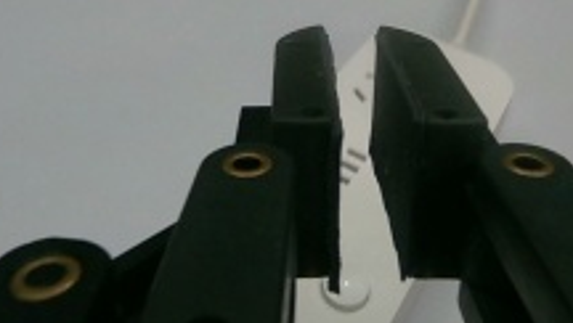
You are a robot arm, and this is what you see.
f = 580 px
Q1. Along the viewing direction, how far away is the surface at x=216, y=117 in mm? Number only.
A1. 267

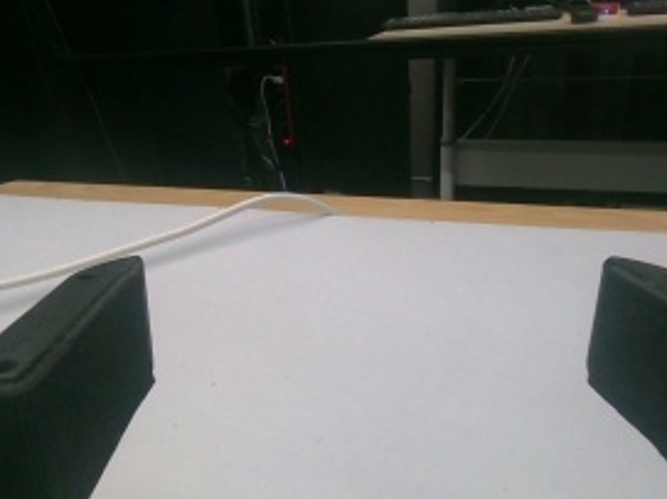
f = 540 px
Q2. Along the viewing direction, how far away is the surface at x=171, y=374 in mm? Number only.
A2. 278

